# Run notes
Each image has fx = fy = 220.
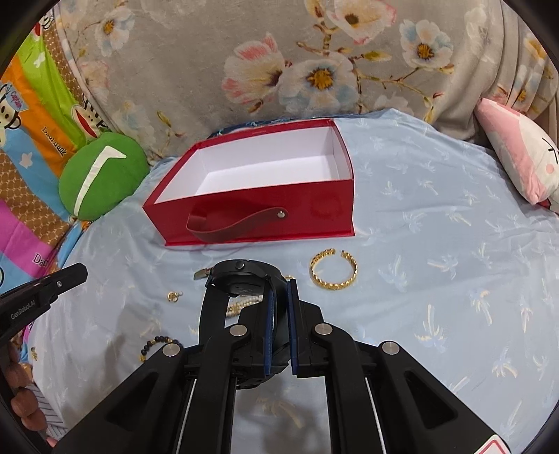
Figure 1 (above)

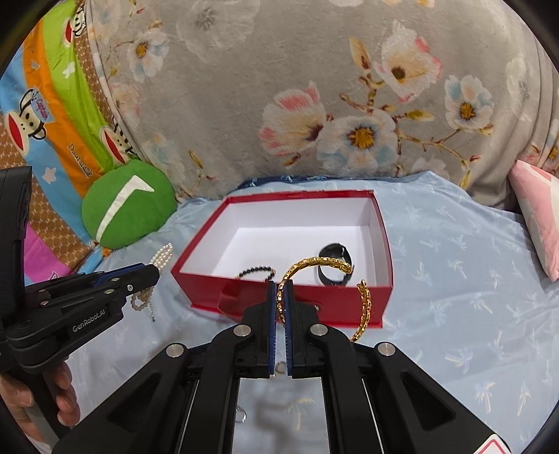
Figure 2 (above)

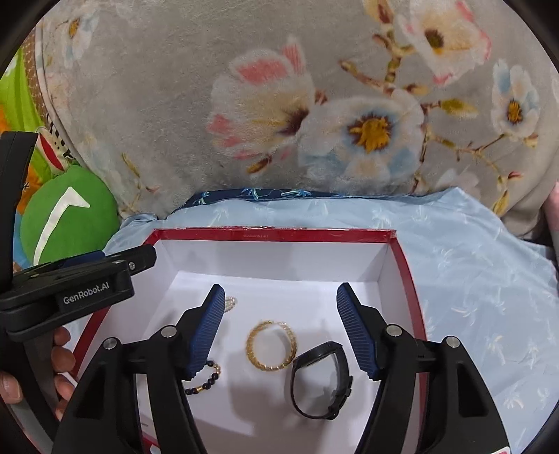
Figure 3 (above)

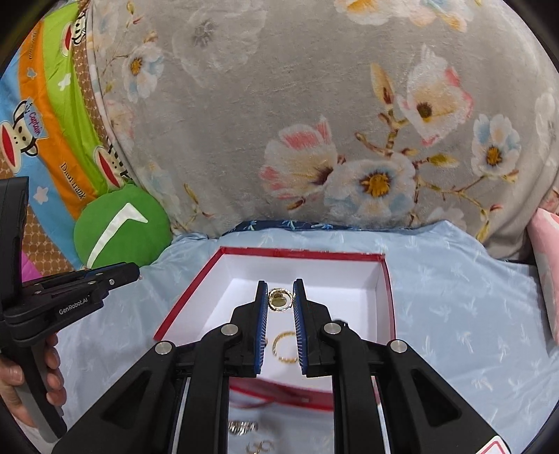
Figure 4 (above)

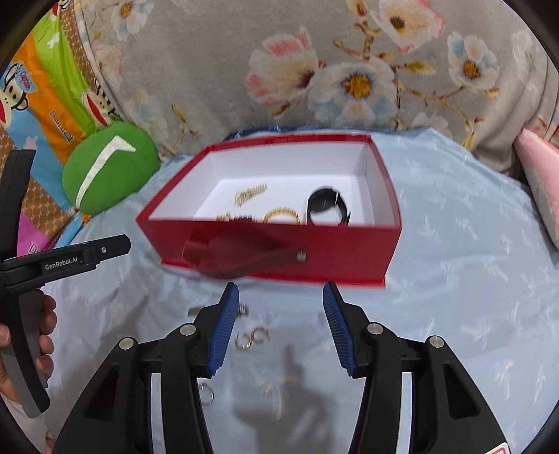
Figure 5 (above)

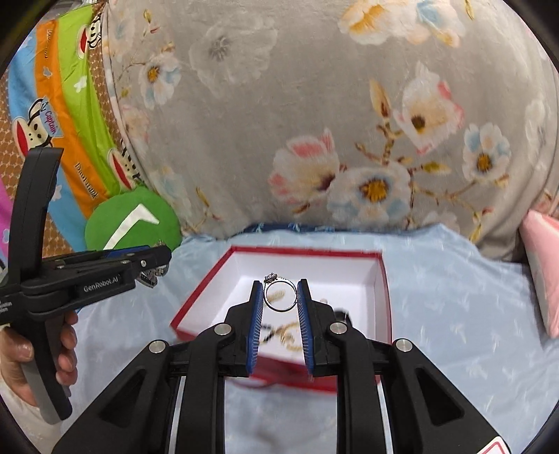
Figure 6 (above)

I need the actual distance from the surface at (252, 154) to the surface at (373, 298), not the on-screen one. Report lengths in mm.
I'd say 423 millimeters.
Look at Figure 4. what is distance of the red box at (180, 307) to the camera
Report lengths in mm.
Depth: 326 millimeters.
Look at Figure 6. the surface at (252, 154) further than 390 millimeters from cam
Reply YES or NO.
YES
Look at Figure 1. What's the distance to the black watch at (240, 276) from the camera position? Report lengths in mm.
It's 119 millimeters away.
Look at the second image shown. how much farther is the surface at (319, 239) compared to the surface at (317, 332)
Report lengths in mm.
Roughly 381 millimeters farther from the camera.
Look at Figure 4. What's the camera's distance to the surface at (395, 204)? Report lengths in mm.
Its depth is about 458 millimeters.
